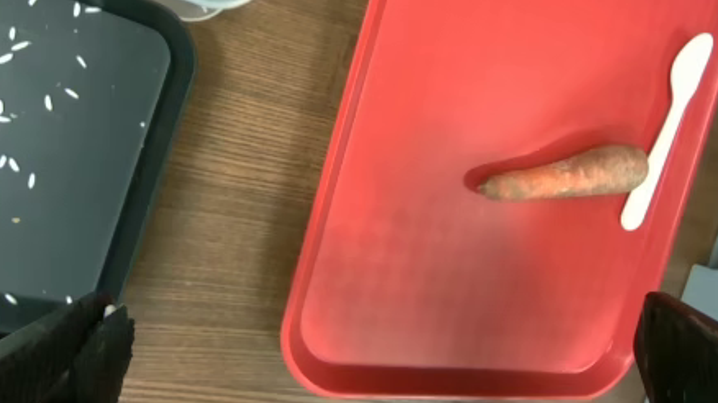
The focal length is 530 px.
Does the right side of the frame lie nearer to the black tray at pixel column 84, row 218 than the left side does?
no
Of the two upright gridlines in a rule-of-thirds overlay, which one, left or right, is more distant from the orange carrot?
left
